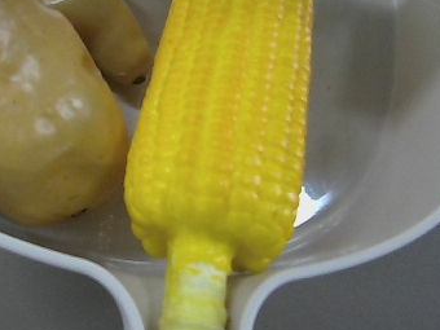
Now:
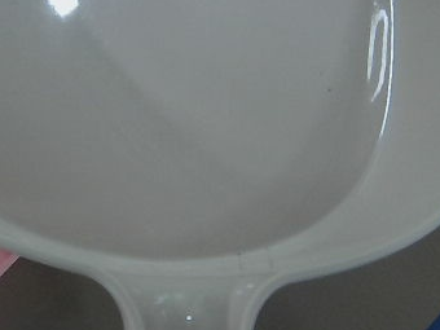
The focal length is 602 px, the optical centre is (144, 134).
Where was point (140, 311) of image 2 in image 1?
moved
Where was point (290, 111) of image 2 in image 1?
out of view
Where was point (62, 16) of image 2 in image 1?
out of view
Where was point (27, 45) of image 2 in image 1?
out of view
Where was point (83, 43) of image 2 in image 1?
out of view
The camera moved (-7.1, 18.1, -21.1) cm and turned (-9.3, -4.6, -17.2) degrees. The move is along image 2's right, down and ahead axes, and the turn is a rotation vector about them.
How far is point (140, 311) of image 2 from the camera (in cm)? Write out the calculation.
Same point in image 1: it moved, so can't triangulate
Depth ≈ 14.7 cm
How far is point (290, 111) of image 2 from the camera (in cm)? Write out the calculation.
Same point in image 1: out of view, so can't triangulate
Depth ≈ 23.9 cm
